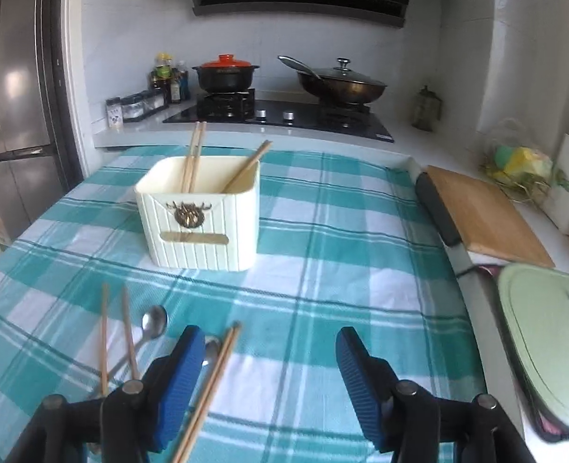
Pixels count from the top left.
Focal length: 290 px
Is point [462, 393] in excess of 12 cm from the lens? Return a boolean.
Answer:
True
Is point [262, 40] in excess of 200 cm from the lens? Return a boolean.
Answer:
False
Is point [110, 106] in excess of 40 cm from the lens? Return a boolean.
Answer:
True
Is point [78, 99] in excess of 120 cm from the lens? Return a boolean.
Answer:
False
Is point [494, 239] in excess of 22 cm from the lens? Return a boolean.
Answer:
True
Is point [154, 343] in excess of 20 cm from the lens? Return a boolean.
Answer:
True
